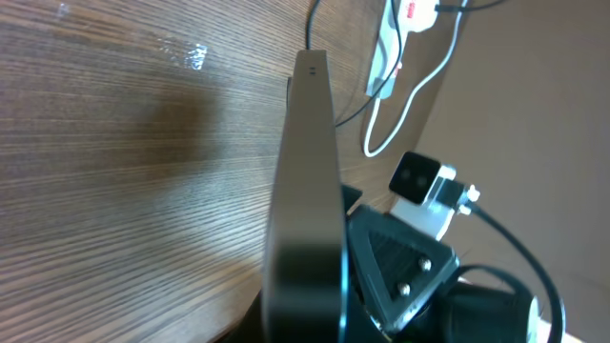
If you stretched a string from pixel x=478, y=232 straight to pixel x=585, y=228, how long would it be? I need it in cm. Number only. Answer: 21.8
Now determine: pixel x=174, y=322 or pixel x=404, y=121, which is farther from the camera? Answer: pixel x=404, y=121
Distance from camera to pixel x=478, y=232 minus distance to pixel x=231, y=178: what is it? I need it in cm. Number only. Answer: 51.6
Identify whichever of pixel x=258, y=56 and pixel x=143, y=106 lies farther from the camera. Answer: pixel x=258, y=56
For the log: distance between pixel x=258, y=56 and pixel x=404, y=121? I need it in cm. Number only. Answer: 49.5
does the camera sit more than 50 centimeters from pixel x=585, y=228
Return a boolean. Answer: true
